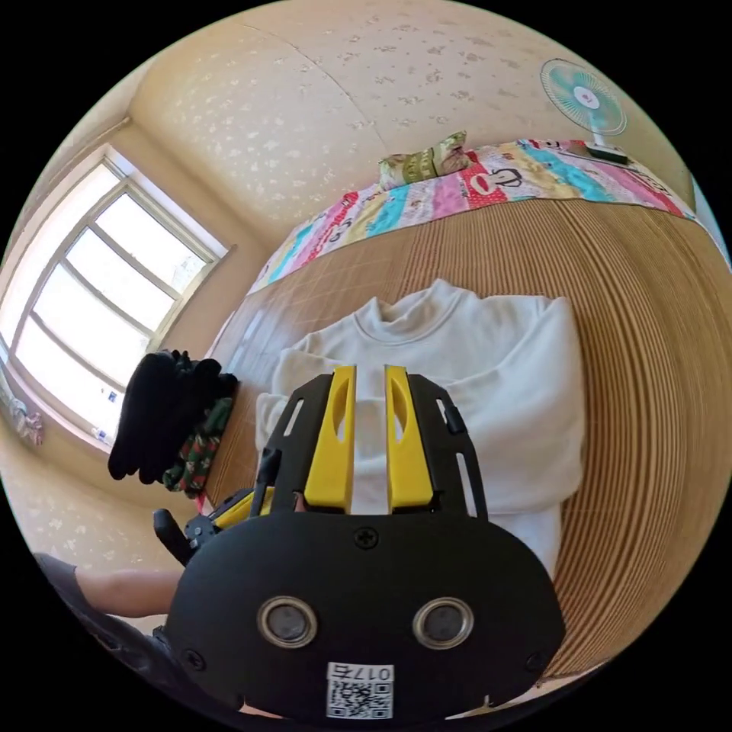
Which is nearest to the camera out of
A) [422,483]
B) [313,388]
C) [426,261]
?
[422,483]

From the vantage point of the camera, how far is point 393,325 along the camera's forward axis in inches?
13.02

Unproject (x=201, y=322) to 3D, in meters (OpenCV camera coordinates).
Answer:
(-1.242, -0.389, 1.312)

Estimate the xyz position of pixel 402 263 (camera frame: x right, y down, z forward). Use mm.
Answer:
(86, -258, 458)

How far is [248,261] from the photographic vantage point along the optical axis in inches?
62.13

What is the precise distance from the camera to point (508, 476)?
15.3 centimetres

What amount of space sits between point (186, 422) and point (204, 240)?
183.3 centimetres

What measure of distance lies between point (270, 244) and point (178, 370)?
1729mm

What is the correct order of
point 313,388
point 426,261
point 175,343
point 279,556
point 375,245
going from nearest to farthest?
1. point 279,556
2. point 313,388
3. point 426,261
4. point 375,245
5. point 175,343

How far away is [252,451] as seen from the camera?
0.416 metres

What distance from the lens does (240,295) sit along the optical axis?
5.082 ft

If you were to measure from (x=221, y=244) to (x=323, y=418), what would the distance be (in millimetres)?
2096

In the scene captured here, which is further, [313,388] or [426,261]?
[426,261]

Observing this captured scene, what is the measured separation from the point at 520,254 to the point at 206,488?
3.009 feet

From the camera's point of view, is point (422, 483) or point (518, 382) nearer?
point (422, 483)

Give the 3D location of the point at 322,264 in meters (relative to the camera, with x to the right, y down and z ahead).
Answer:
(-0.157, -0.395, 0.706)

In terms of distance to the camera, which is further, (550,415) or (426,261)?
(426,261)

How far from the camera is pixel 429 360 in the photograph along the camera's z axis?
28.8 cm

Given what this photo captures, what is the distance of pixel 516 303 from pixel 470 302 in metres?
0.065

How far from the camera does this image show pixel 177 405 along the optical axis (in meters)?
0.449

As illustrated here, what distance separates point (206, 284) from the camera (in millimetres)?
1318

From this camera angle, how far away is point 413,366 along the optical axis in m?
0.298

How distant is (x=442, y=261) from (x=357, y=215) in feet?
2.254
